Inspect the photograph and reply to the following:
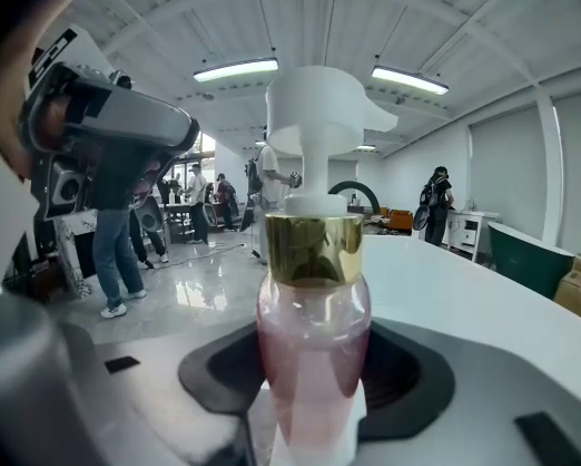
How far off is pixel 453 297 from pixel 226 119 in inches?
204.02

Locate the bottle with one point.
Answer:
[313, 333]

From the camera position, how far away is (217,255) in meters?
2.581

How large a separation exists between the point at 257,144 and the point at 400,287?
215.15 inches

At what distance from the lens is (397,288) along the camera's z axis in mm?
884

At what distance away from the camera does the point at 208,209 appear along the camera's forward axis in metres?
3.257

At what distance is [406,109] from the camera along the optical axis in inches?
103.16

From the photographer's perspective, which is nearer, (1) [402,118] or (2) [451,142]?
(2) [451,142]

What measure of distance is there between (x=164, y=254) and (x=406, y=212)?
19.083 ft

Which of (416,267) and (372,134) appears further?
(372,134)

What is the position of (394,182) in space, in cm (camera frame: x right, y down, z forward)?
(358.7, -178.7, 502.0)

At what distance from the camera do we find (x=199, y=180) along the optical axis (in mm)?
3088

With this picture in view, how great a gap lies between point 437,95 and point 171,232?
19.523 ft

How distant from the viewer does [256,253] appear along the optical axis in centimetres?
252.4

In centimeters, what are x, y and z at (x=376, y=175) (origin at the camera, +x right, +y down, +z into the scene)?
(330.0, -224.5, 575.9)

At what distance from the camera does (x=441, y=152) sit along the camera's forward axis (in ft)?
9.212

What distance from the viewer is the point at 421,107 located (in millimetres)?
2227

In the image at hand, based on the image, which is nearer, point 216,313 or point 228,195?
point 216,313
